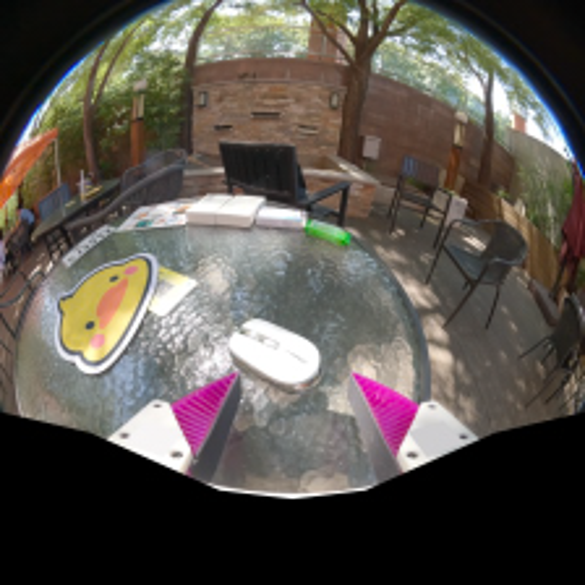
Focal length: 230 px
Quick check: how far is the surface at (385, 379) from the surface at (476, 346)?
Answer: 154.3 cm
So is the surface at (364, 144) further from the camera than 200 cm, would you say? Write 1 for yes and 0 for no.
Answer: 1
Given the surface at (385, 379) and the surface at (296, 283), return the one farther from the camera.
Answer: the surface at (296, 283)
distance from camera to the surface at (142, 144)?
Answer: 229.4 cm
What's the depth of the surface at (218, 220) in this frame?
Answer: 45.0 cm
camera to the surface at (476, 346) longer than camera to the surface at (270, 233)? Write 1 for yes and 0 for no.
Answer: 1
